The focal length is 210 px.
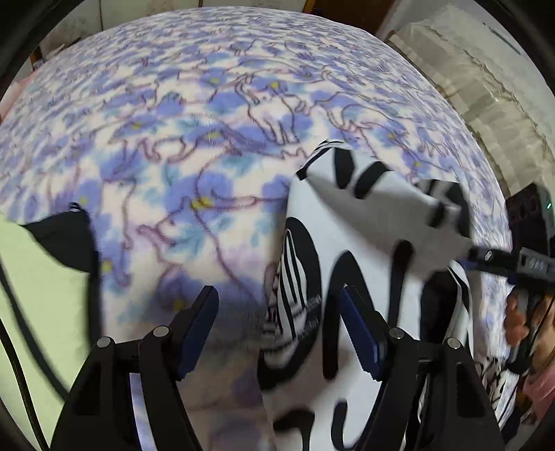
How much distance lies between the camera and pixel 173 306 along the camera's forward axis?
0.137 m

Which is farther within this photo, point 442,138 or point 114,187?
point 442,138

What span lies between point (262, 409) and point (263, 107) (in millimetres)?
299

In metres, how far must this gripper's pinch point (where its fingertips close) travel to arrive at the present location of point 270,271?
0.028

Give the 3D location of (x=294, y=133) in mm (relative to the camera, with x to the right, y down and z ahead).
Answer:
(19, -109, 210)

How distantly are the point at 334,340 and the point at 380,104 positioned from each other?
0.363 m

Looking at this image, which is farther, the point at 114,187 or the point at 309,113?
the point at 309,113

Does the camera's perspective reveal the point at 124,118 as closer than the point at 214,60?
Yes

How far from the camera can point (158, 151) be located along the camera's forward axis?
0.173 m

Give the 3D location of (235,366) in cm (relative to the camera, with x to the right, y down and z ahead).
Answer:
(-3.1, 9.6, 13.5)

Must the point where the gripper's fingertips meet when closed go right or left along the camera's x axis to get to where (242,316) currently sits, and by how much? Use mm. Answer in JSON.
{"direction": "left", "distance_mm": 24}

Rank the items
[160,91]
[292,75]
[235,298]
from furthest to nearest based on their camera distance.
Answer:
1. [292,75]
2. [160,91]
3. [235,298]

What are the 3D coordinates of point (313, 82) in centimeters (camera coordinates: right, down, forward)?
(5.8, -23.9, 26.6)

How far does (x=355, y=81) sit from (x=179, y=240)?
0.396m

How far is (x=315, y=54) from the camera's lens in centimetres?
32.0

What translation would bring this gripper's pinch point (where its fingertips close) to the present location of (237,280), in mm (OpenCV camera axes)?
(-28, -4, 18)

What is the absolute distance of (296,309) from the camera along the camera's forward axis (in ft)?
0.413

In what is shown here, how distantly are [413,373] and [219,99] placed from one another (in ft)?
0.944

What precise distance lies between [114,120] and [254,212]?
218 millimetres

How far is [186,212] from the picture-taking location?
0.158 metres

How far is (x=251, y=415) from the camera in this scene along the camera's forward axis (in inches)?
4.88

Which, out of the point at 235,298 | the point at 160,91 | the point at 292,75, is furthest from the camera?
the point at 292,75

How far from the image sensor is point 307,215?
0.145 meters

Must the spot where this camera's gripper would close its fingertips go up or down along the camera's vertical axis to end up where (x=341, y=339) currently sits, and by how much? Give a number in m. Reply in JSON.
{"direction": "down", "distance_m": 0.028}

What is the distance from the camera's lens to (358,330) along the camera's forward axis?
0.084 m

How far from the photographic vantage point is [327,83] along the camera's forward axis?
0.900ft
